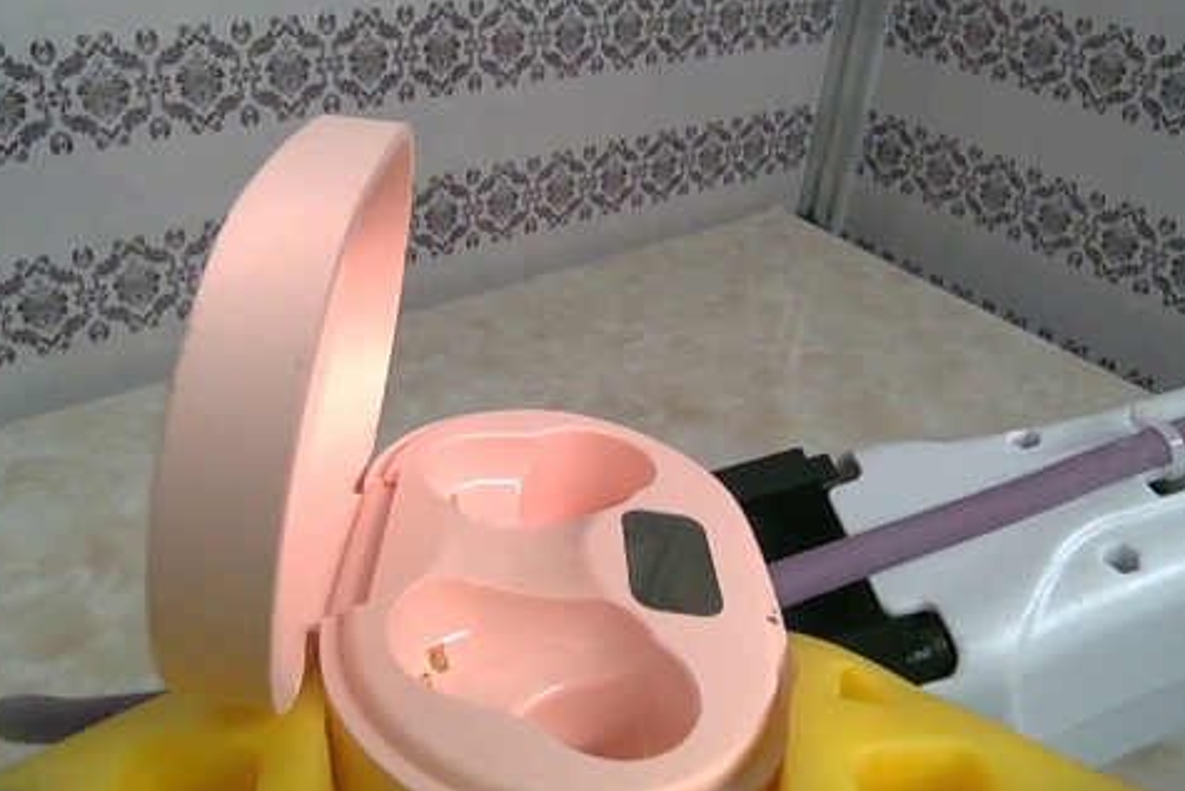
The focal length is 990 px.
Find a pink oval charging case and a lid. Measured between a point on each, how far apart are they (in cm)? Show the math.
Pink oval charging case: pixel (527, 597), depth ≈ 8.3 cm
Lid: pixel (278, 390), depth ≈ 5.9 cm
Difference across the image ≈ 2.4 cm
Depth difference = 8.3 − 5.9 = 2.4 cm
Straight-line distance = √(difference across the image² + depth difference²) = √(2.4² + 2.4²) = 3.4 cm
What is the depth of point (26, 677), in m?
0.474
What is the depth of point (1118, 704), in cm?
17.5
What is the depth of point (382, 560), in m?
0.085
